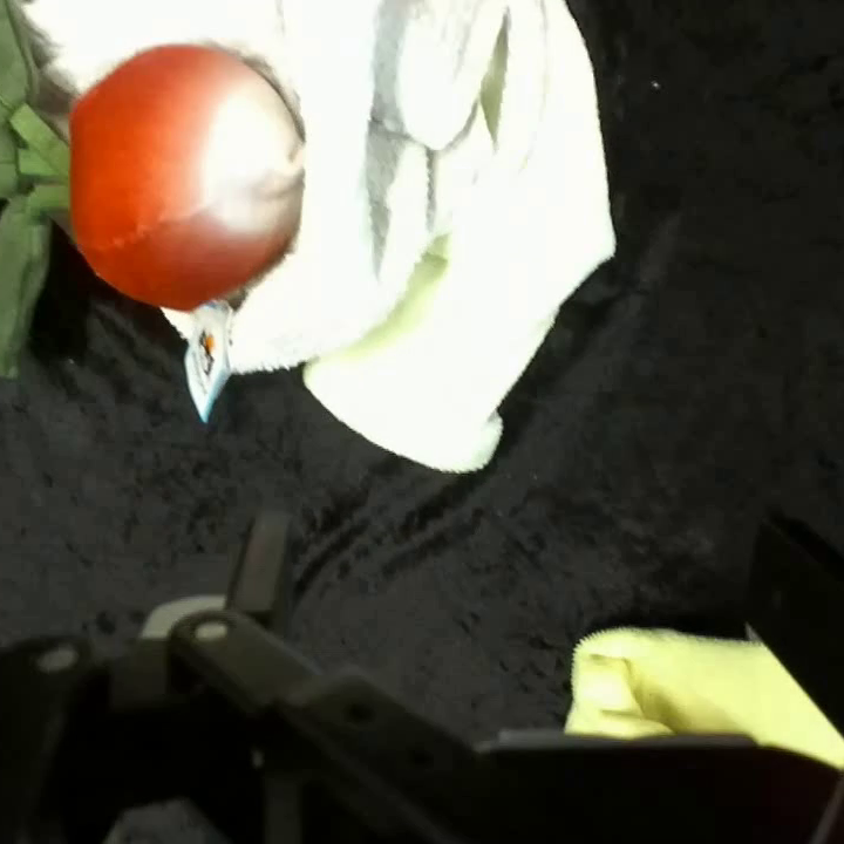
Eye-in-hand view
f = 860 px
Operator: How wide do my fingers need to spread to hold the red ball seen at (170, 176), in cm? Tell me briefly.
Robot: Somewhere near 7.1 cm.
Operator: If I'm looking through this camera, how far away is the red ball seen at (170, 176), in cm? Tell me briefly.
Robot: I'd estimate 25.8 cm.
